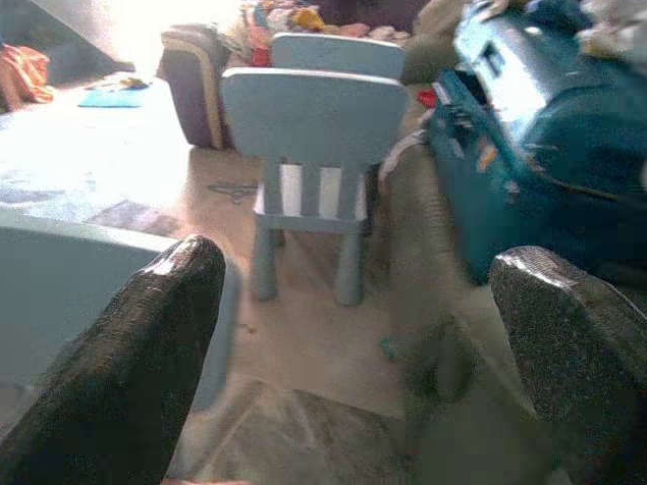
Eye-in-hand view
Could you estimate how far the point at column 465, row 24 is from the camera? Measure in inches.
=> Estimated at 35.5 in.
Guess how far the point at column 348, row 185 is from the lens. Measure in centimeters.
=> The depth is 99.4 cm.
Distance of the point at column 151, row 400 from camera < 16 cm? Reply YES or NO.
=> YES
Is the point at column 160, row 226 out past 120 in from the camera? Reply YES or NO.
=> NO
